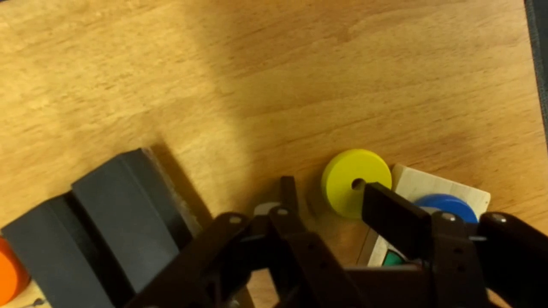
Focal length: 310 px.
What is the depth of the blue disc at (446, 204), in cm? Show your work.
Physical span ≈ 2.6 cm
Edges: (423, 196), (475, 214)
Apparent span = √((475 − 423)² + (214 − 196)²) = 55 px
Distance = focal length × physical span ÷ apparent span = 310 × 2.6 ÷ 55 = 14.7 cm
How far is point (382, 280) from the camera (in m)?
0.09
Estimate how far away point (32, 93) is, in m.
0.15
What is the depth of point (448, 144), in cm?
17.7
